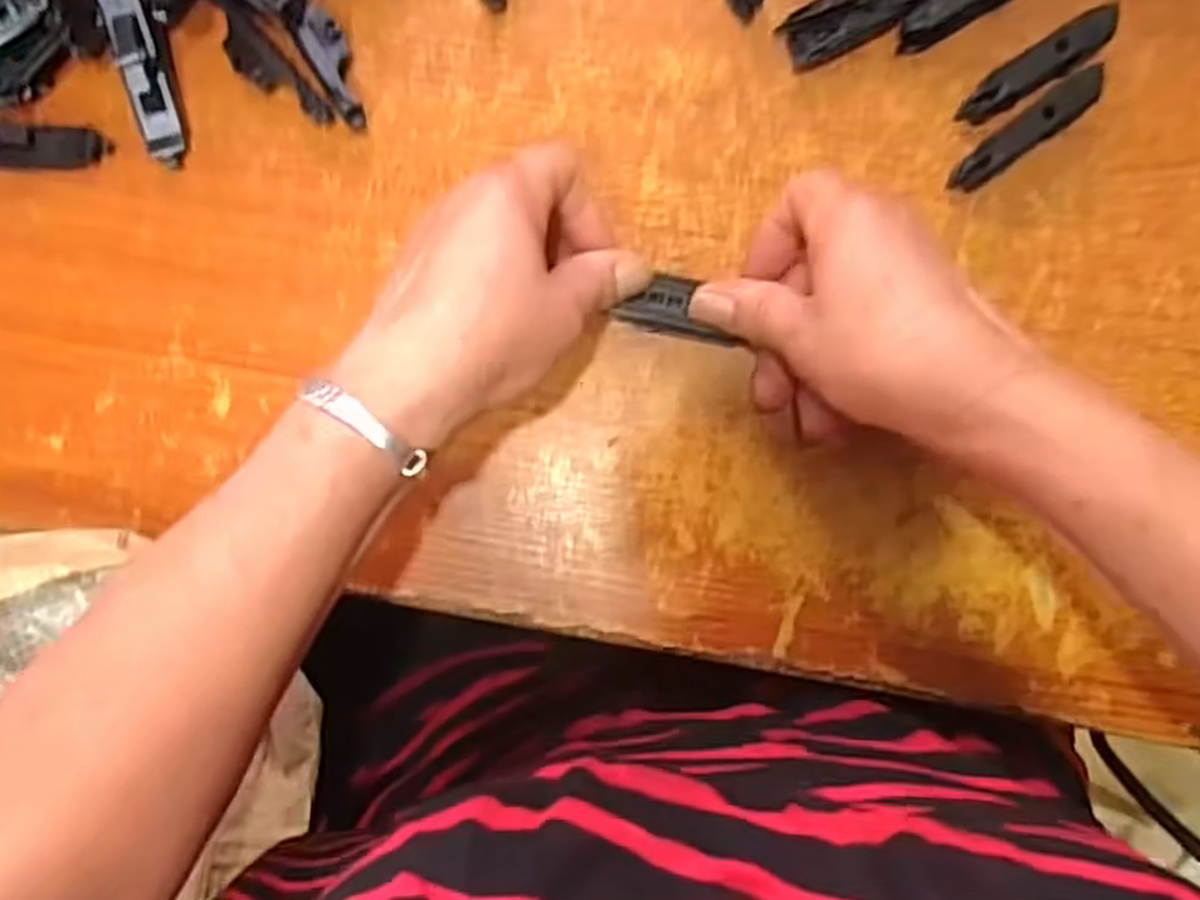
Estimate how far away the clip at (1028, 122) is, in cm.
36.0
